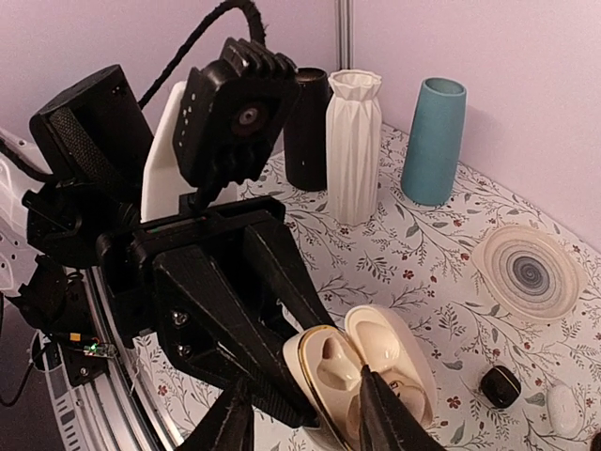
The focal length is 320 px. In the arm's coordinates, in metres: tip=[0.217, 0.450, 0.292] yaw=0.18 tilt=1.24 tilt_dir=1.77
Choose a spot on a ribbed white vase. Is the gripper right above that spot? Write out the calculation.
Ribbed white vase: at (353, 116)
Where the gripper would land: (306, 387)
Error right in the image ≈ 0.063 m
Error up in the image ≈ 0.341 m
Image right, in the arm's axes = (cos(yaw), sin(yaw)) = (cos(0.18), sin(0.18)) = (0.984, 0.179)
Image up, in the arm's axes = (-sin(yaw), cos(yaw)) = (-0.179, 0.984)
Move = error right * image right + error up * image up = 0.063 * (0.984, 0.179) + 0.341 * (-0.179, 0.984) = (0.001, 0.347) m
New position = tip + move = (0.217, 0.450) + (0.001, 0.347) = (0.218, 0.797) m
Distance to move = sqrt(0.001^2 + 0.347^2) = 0.347 m
Lined up (within 0.02 m)? 0.347 >= 0.02, so no
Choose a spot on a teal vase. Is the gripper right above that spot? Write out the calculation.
Teal vase: at (437, 129)
Where the gripper would land: (306, 387)
Error right in the image ≈ 0.199 m
Error up in the image ≈ 0.380 m
Image right, in the arm's axes = (cos(yaw), sin(yaw)) = (cos(0.18), sin(0.18)) = (0.984, 0.179)
Image up, in the arm's axes = (-sin(yaw), cos(yaw)) = (-0.179, 0.984)
Move = error right * image right + error up * image up = 0.199 * (0.984, 0.179) + 0.380 * (-0.179, 0.984) = (0.128, 0.410) m
New position = tip + move = (0.217, 0.450) + (0.128, 0.410) = (0.345, 0.860) m
Distance to move = sqrt(0.128^2 + 0.410^2) = 0.430 m
Lined up (within 0.02 m)? 0.430 >= 0.02, so no
